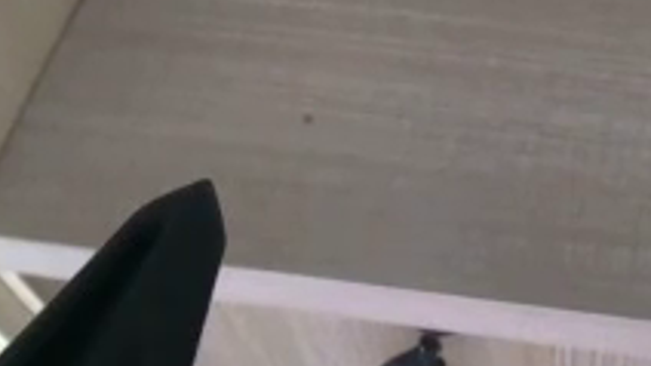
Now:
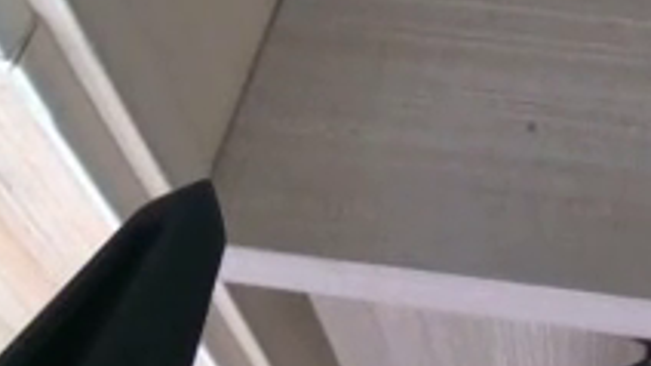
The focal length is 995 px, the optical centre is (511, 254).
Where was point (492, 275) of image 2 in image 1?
[249, 263]
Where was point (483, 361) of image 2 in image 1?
[291, 351]
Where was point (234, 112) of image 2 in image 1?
[23, 106]
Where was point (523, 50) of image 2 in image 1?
[311, 44]
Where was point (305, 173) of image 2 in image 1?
[83, 165]
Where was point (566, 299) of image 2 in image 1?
[322, 287]
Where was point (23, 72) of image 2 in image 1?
out of view
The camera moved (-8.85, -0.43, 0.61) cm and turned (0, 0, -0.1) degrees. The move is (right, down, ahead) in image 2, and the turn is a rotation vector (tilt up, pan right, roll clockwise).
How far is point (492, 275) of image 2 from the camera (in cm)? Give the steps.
Match in image 1: (249, 263)
Lens distortion: small
Corrected for the turn = (249, 263) rotated by (0, 0, 0.1) degrees = (249, 263)
Disparity in x = 249 - 492 = -243 px
Pixels from centre = 249 - 511 = -262 px
Depth = (focal length * move right - pixels from centre * move ahead) / disparity = (995 * (-8.85) - (-262) * 0.61) / (-243) = (-8805.75 - (-159.82)) / (-243) = -8645.93 / (-243) = 35.6 cm
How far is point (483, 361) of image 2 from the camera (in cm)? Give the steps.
Match in image 1: (291, 351)
Lens distortion: small
Corrected for the turn = (291, 351) rotated by (0, 0, 0.1) degrees = (291, 351)
Disparity in x = 291 - 483 = -192 px
Pixels from centre = 291 - 511 = -220 px
Depth = (focal length * move right - pixels from centre * move ahead) / disparity = (995 * (-8.85) - (-220) * 0.61) / (-192) = (-8805.75 - (-134.2)) / (-192) = -8671.55 / (-192) = 45.2 cm
